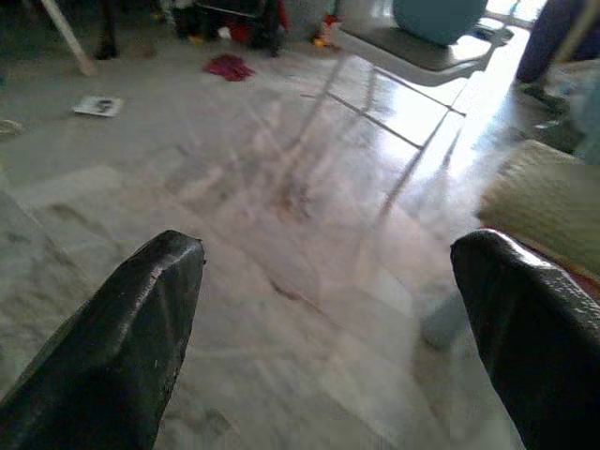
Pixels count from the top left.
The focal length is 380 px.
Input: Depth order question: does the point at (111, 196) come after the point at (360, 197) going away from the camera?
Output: nope
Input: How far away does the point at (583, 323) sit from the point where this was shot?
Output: It's 0.060 m away.
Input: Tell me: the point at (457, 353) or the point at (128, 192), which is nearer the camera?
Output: The point at (457, 353) is closer.
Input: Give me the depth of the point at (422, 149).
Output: 1.133 m or so.
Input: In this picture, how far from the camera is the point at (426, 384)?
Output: Roughly 0.831 m from the viewpoint.
